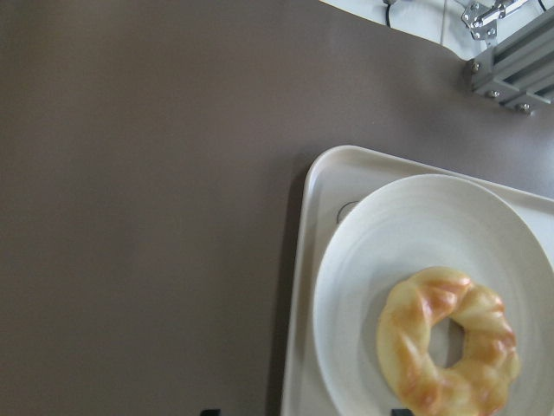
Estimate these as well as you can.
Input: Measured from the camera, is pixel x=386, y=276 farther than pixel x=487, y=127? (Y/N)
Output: N
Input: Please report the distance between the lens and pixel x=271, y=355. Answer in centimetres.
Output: 25.1 centimeters
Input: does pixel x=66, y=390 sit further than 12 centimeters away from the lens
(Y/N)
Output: Y
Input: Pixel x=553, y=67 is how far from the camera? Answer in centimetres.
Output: 32.6 centimeters
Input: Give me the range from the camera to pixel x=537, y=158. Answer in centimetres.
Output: 36.6 centimeters
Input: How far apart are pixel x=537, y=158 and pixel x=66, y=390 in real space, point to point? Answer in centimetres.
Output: 40.8 centimeters
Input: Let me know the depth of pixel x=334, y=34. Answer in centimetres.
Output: 32.4 centimeters
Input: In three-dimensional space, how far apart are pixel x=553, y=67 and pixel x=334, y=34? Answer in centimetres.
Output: 18.1 centimeters
